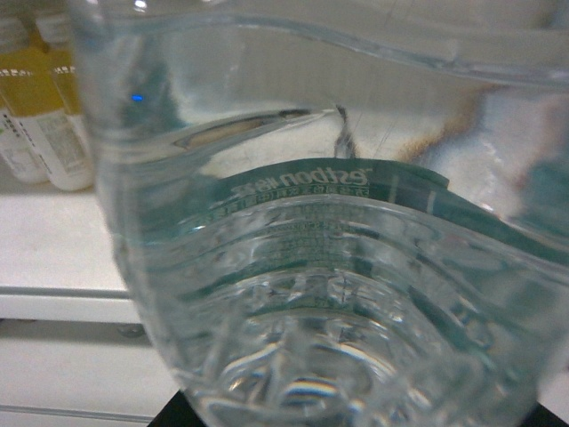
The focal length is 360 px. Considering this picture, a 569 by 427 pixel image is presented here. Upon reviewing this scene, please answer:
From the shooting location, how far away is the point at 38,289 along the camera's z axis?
1.121ft

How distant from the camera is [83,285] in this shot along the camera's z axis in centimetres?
33.8

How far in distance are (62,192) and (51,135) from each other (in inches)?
3.87

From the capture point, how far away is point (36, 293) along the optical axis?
34.0cm

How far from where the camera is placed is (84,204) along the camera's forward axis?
43.1cm

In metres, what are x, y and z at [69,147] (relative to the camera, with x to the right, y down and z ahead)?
(-0.243, -0.081, 0.387)

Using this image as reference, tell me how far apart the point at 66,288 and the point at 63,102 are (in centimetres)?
17.7

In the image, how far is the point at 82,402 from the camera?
0.534 meters

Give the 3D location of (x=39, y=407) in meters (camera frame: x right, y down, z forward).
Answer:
(-0.381, 0.283, 0.535)

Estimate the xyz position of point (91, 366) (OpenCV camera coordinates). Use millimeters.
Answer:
(-326, 238, 574)

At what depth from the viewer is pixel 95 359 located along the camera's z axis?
0.583 meters

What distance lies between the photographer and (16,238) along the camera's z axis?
0.398 m

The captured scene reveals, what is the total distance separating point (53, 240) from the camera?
392mm

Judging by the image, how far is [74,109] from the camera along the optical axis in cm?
34.3

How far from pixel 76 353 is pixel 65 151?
38.2 cm
